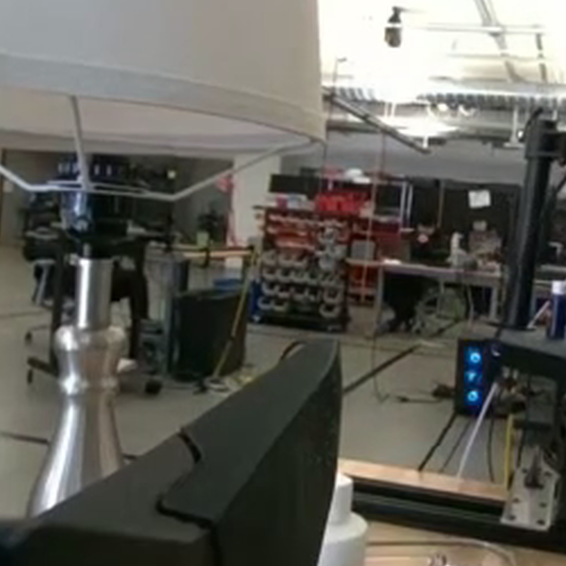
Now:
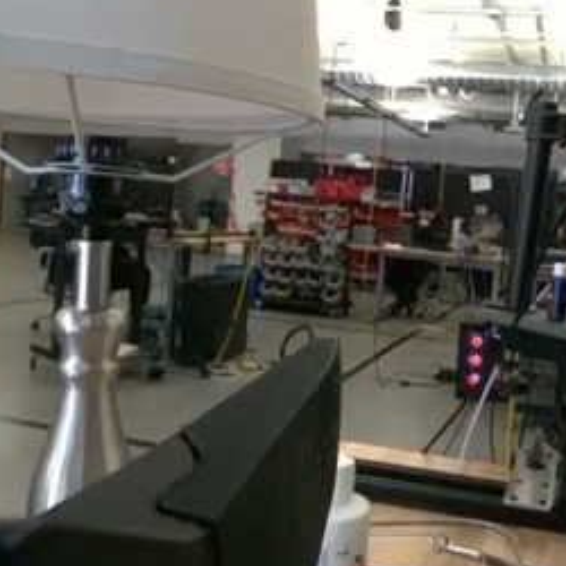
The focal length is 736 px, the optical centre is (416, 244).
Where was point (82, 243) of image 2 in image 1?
[83, 260]
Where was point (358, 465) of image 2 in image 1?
[355, 483]
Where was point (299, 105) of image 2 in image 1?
[300, 125]
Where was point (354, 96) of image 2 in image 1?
[354, 111]
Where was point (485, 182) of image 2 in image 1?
[484, 198]
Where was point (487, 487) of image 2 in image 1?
[485, 506]
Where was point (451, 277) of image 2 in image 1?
[450, 293]
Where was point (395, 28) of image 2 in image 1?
[395, 44]
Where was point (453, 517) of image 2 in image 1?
[451, 537]
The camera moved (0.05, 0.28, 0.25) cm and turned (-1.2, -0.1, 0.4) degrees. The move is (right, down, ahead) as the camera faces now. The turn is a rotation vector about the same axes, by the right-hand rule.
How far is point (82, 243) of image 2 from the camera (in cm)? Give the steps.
Same point in image 1: (83, 260)
Lens distortion: small
With the camera's turn undone = (83, 260) rotated by (1.2, 0.1, -0.4) degrees = (85, 247)
Shift in y = 247 − 243 = 4 px, too small to triangulate
Depth ≈ 44.6 cm
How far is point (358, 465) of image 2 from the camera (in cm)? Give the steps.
Same point in image 1: (355, 483)
Lens distortion: small
With the camera's turn undone = (355, 483) rotated by (1.2, 0.1, -0.4) degrees = (358, 466)
Shift in y = 466 − 465 = 1 px, too small to triangulate
Depth ≈ 90.0 cm
